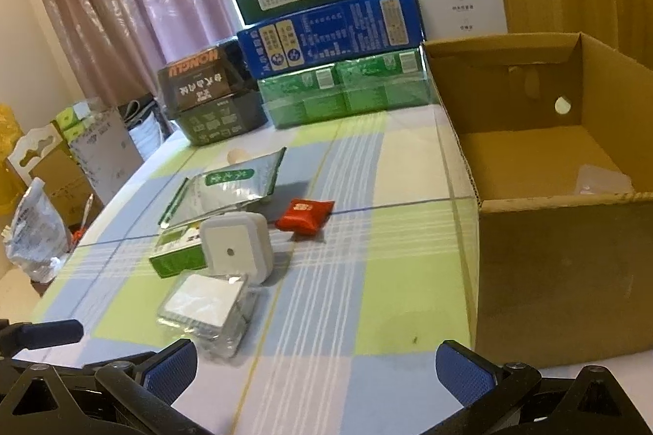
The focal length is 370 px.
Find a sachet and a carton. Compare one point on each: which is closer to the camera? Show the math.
Sachet: at (304, 214), depth ~ 36.8 cm
Carton: at (587, 268), depth ~ 13.5 cm
Depths: 13.5 < 36.8
Closer to the camera: carton
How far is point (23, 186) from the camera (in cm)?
115.7
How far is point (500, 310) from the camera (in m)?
0.17
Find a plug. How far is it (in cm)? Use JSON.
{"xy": [236, 254], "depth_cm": 33.1}
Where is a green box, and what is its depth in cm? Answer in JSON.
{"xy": [177, 249], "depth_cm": 37.4}
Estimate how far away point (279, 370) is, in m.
0.26
